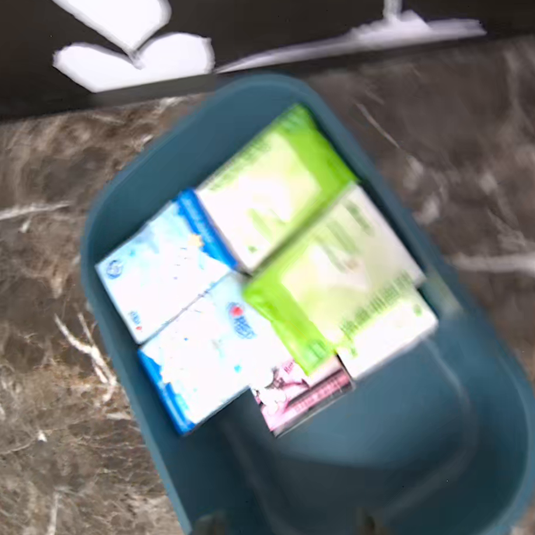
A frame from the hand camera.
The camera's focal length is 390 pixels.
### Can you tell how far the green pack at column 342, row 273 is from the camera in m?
0.189 metres

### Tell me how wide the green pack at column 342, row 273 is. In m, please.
0.072 metres

